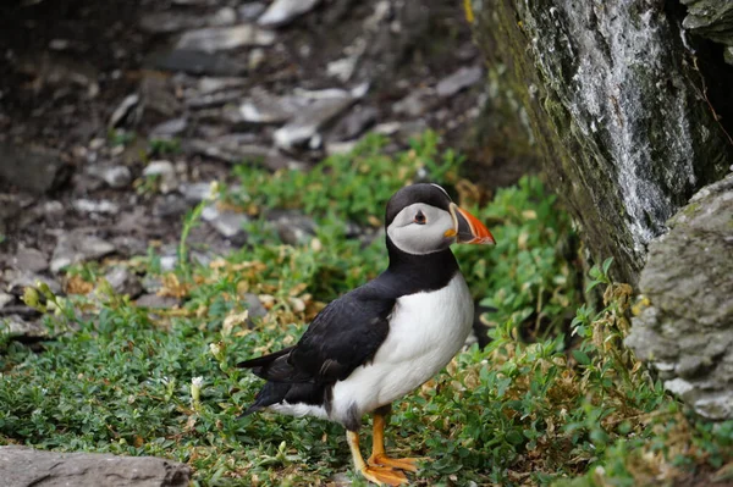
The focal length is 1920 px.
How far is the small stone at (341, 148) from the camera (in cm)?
1775.0
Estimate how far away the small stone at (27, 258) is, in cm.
1382.8
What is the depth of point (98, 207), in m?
16.031
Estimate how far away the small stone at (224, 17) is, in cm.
2098.4
